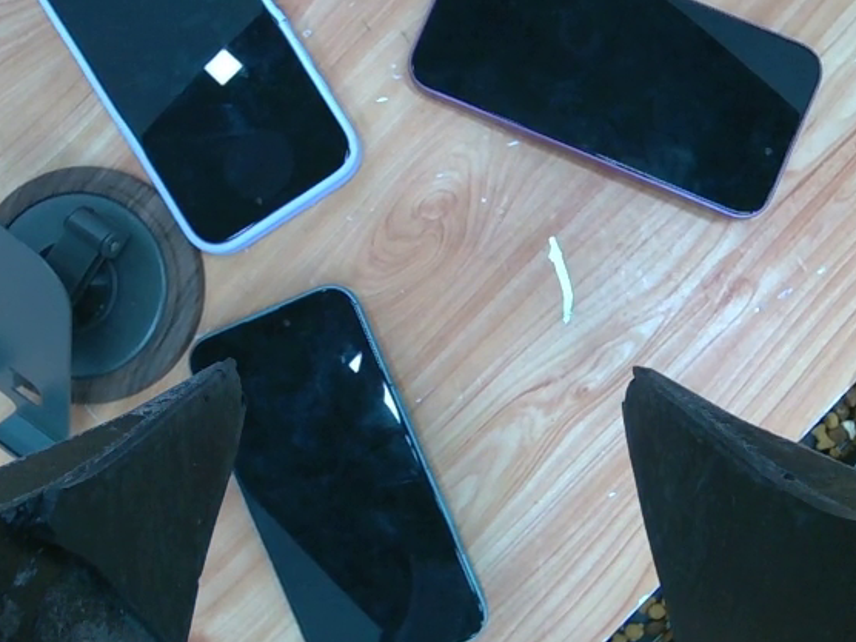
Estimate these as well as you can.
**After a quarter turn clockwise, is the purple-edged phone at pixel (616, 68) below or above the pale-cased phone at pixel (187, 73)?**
Below

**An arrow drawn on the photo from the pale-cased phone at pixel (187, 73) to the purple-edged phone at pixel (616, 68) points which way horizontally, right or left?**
Right

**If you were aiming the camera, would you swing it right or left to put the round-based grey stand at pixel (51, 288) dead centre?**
Left

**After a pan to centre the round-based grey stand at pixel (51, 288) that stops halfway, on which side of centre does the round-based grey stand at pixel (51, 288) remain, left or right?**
Left

